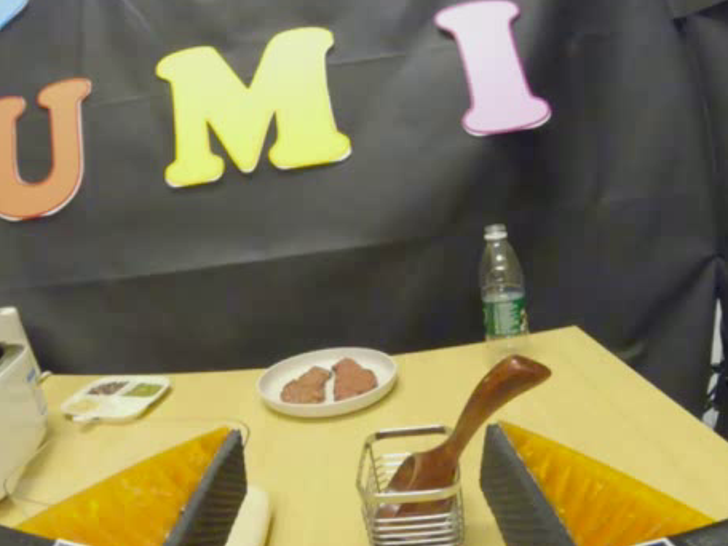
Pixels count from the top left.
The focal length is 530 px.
Prompt: What is the true 3D distance from point <650, 462> to point <518, 203>? Report lengths in centimeters.
Response: 60.4 cm.

Prompt: What is the true 3D distance from point <154, 395> to point <420, 11>? Report lengths in centimeters.
Response: 90.7 cm.

Prompt: What is the true 3D distance from point <647, 152> to point <332, 404>? Report lengths in centimeters.
Response: 77.2 cm.

Prompt: what is distance of point <650, 462> to the camera
Report lengths in centimeters.
Response: 41.5 cm.

